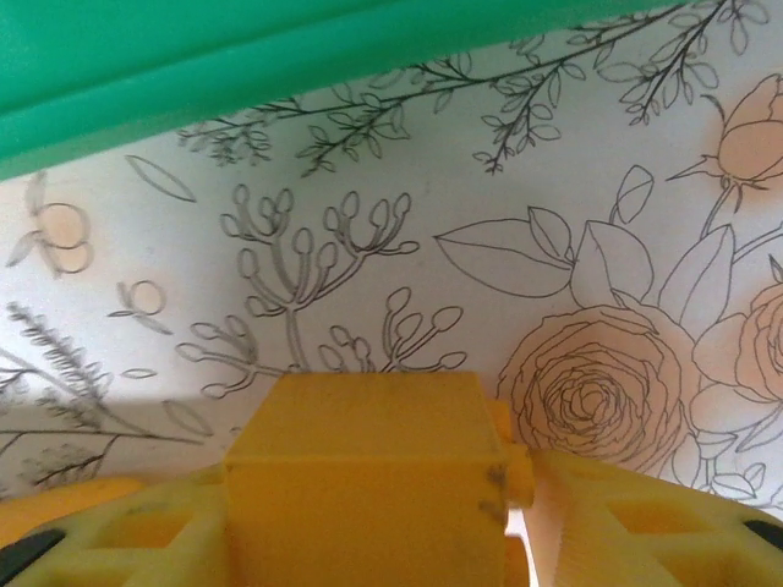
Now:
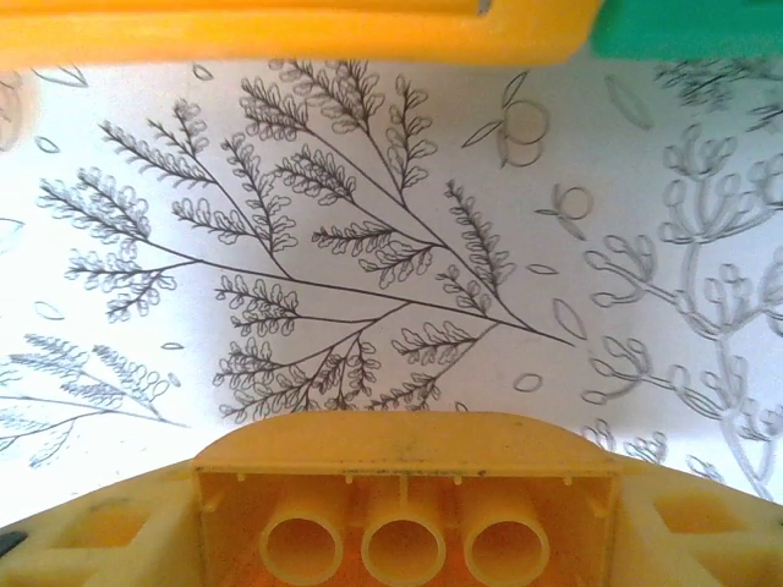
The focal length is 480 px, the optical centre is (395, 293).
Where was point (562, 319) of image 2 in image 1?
[180, 420]
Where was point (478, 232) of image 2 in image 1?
[61, 349]
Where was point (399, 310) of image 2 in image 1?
[13, 443]
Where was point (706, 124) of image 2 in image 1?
[253, 180]
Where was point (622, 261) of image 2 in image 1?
[219, 347]
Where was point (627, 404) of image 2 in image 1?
hidden
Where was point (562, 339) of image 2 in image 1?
[188, 439]
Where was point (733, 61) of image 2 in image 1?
[254, 109]
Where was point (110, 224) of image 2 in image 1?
out of view
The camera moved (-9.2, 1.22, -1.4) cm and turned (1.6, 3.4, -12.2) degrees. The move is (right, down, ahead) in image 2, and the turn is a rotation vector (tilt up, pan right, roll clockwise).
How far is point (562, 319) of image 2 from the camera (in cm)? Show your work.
Match in image 1: (180, 420)
Lens distortion: small
Corrected for the turn = (180, 420) rotated by (-1.6, -3.4, 12.2) degrees = (119, 385)
Parallax in x = 119 − 562 = -443 px
Pixels from centre = 119 − 395 = -276 px
Depth = (focal length × move right − pixels from centre × move ahead) / parallax = (480 × (-9.2) − (-276) × (-1.4)) / (-443) = (-4416 − 386.4) / (-443) = -4802.4 / (-443) = 10.8 cm
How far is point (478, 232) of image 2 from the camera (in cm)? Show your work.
Match in image 1: (61, 349)
Lens distortion: small
Corrected for the turn = (61, 349) rotated by (-1.6, -3.4, 12.2) degrees = (10, 287)
Parallax in x = 10 − 478 = -468 px
Pixels from centre = 10 − 395 = -385 px
Depth = (focal length × move right − pixels from centre × move ahead) / parallax = (480 × (-9.2) − (-385) × (-1.4)) / (-468) = (-4416 − 539) / (-468) = -4955 / (-468) = 10.6 cm
